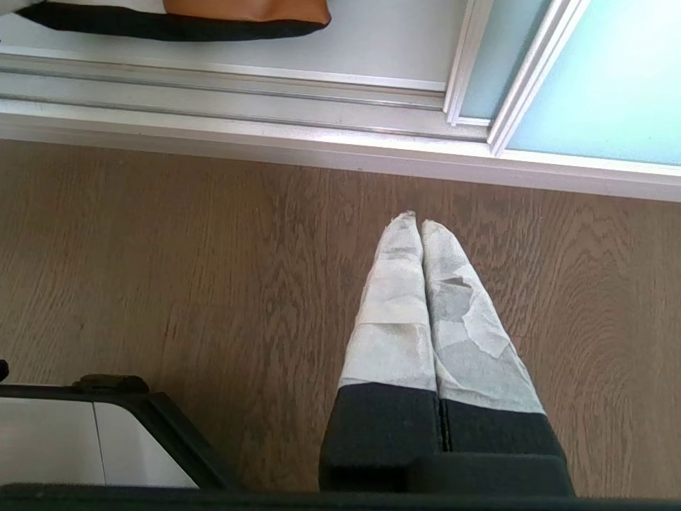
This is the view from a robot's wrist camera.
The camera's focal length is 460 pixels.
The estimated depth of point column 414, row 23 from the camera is 0.612 m.
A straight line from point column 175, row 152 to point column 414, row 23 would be 0.387 m long.
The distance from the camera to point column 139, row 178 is 0.693 m.
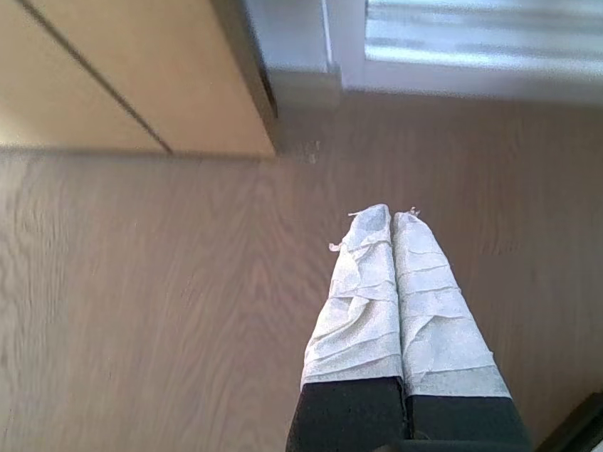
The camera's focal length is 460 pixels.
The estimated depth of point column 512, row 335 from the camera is 0.593 m.
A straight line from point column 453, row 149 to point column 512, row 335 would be 0.275 m long.
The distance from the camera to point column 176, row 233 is 0.675 m.
